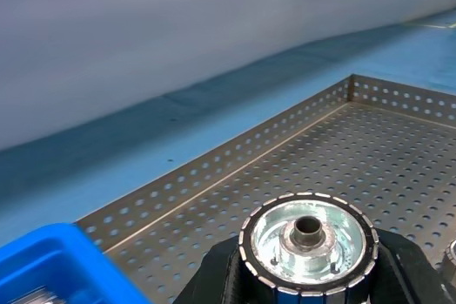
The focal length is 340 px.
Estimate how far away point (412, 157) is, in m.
0.38
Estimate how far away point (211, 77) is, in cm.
62.3
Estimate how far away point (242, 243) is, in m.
0.09
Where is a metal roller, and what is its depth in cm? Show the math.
Location: (310, 246)
Opposite edges: (239, 249), (368, 279)
Span in the image = √((368 - 239)² + (279 - 249)²) = 132 px
Real span ≈ 3.1 cm
Distance from the camera = focal length · real span / span in the image = 340 · 3.1 / 132 = 8.0 cm
